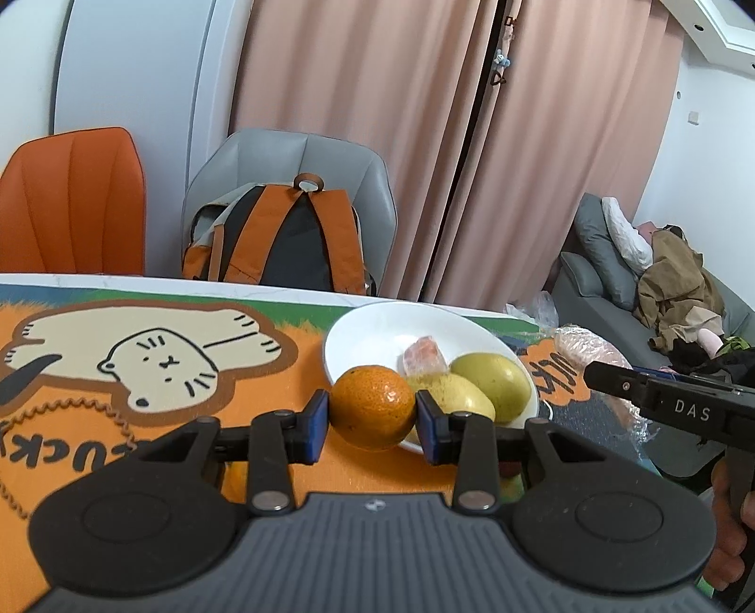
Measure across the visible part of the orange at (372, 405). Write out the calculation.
Actual size ≈ 3.4 cm
Edge pixels: (372, 365), (372, 450)
Size in the image = 450 − 365 = 85 px
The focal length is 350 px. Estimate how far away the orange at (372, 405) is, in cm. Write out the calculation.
Distance = focal length × actual size / size in the image = 350 × 3.4 / 85 = 14.0 cm
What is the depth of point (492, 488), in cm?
6.3
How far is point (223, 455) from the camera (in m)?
0.09
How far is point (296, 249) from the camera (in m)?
0.63
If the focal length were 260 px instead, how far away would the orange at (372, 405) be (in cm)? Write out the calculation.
Distance = focal length × actual size / size in the image = 260 × 3.4 / 85 = 10.4 cm
